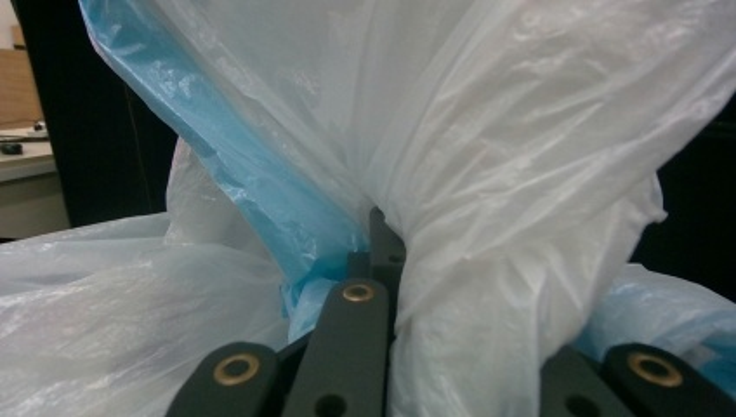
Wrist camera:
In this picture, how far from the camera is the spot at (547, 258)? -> That's 6.8 centimeters.
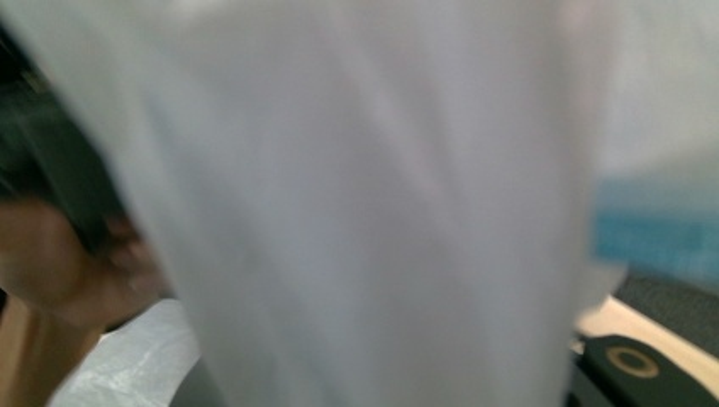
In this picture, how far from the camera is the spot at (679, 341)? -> That's 49.3 centimeters.
